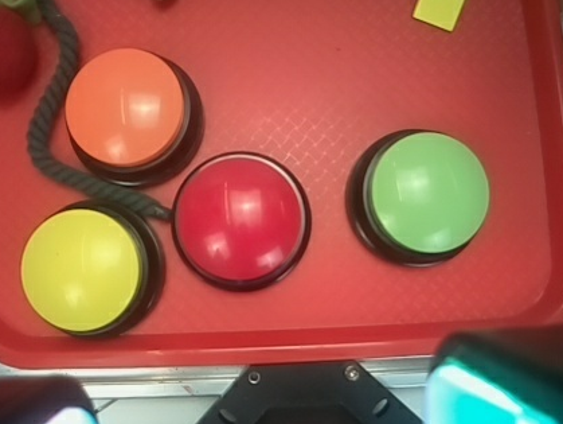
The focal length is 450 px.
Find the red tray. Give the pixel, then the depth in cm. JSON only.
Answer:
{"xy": [292, 23], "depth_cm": 29.9}

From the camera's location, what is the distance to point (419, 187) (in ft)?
0.862

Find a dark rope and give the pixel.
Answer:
(42,128)

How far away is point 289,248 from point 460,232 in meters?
0.102

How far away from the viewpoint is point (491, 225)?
289 millimetres

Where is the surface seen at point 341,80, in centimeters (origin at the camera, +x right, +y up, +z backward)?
(3.9, 8.6, -29.5)

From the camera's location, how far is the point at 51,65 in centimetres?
28.6

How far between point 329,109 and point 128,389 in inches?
8.60

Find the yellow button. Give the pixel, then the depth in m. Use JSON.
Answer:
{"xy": [83, 269], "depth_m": 0.231}

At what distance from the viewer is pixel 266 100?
29.1cm

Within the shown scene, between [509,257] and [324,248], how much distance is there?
0.122 meters

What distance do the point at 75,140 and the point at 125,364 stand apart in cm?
13.3

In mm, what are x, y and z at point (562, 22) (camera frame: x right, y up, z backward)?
(193, 131, -302)

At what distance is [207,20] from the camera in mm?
296

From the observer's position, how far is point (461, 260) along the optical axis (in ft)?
0.935

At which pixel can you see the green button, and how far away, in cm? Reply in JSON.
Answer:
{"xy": [423, 195], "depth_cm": 26.2}

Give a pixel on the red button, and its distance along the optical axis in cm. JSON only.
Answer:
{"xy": [241, 217], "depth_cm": 24.9}

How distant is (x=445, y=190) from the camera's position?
26.4cm

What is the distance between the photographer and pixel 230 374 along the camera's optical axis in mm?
267

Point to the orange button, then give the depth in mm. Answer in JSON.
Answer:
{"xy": [128, 112], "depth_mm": 251}
